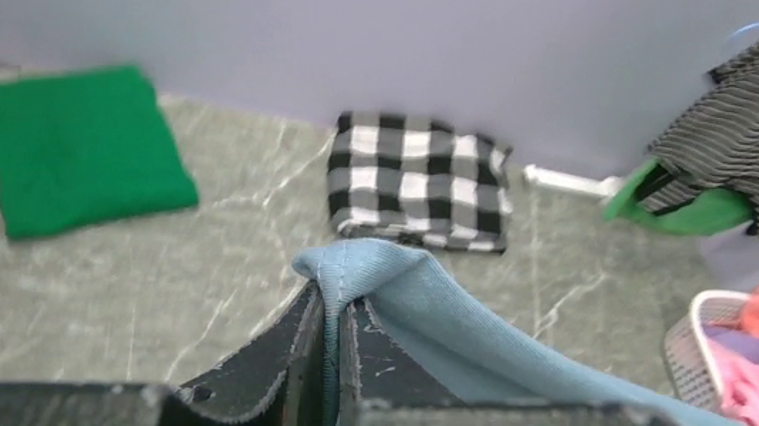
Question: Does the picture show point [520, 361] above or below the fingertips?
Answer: below

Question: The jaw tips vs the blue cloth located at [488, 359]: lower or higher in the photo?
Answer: higher

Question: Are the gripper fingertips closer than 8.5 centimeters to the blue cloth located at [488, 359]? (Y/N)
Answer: Y

